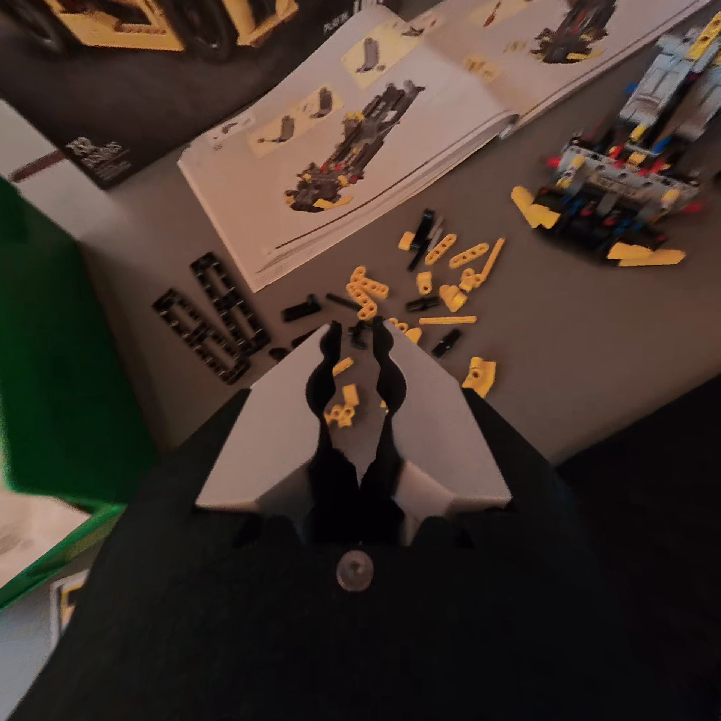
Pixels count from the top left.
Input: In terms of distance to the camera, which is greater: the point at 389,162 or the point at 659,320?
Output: the point at 389,162
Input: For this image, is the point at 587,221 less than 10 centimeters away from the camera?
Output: no
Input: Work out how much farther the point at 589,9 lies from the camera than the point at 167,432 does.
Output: 7.2 centimeters
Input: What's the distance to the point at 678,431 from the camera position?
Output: 16.8 centimeters
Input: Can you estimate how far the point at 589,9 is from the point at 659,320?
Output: 33.3 centimeters
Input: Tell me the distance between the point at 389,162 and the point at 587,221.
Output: 16.5 centimeters
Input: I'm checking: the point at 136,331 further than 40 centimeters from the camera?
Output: no
